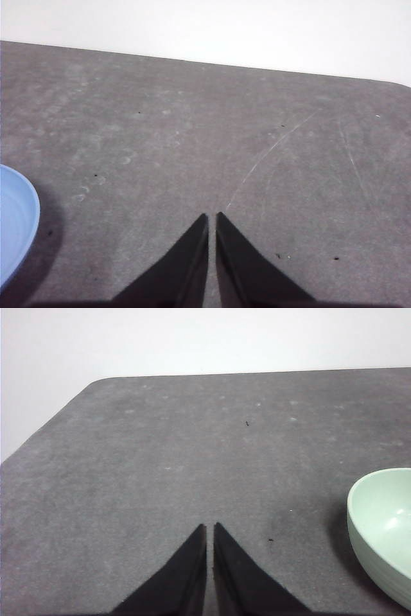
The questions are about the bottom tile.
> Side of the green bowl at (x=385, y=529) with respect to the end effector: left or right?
Right.
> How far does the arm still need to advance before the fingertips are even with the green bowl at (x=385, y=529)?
Roughly 12.4cm.
